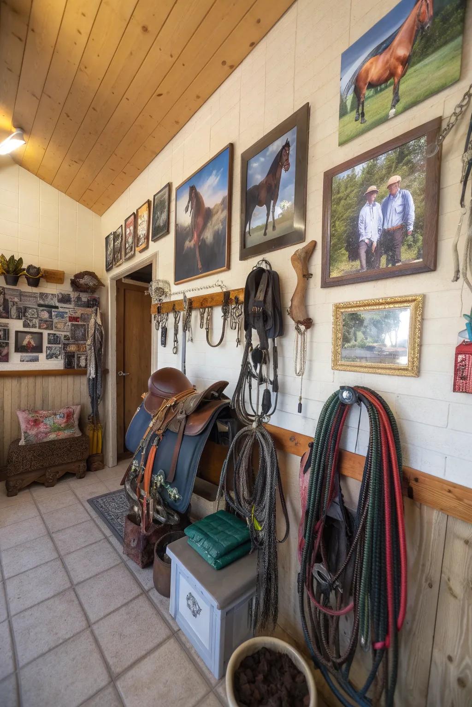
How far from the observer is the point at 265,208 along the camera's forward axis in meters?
1.50

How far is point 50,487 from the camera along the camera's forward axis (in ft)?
9.62

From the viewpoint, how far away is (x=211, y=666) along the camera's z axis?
123cm

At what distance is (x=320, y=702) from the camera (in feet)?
3.67

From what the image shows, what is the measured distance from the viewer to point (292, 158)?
1.36 meters

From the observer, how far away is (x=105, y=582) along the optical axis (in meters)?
1.71

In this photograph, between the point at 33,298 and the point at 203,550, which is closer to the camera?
the point at 203,550

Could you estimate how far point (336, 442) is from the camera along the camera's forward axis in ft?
3.59

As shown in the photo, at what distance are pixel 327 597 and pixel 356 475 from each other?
47cm

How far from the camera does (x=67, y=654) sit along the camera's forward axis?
129 cm

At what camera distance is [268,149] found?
1479 millimetres

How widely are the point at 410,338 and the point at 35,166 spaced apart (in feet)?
13.0

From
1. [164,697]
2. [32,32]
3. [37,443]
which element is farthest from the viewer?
[37,443]

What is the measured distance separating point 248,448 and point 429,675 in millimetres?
954

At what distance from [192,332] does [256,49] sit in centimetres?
169

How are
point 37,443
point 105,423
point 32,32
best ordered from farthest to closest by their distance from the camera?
point 105,423 → point 37,443 → point 32,32

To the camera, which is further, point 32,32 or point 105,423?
point 105,423

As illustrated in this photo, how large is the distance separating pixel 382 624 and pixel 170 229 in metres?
2.61

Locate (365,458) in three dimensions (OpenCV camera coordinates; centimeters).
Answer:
(50, 41, 108)

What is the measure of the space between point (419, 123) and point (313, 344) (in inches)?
33.9

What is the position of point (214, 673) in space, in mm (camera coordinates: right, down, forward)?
(-94, 1402, 1215)

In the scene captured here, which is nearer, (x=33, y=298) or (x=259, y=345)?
(x=259, y=345)

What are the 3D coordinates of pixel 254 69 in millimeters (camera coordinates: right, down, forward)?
(102, -1596, 1558)
